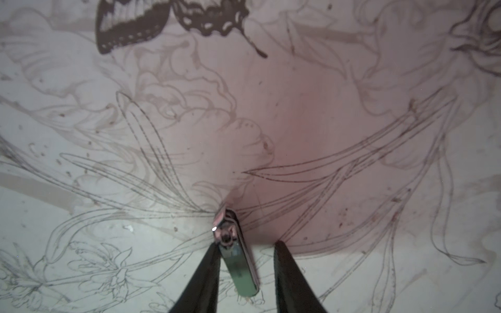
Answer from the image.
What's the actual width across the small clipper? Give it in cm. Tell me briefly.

The small clipper: about 1.3cm.

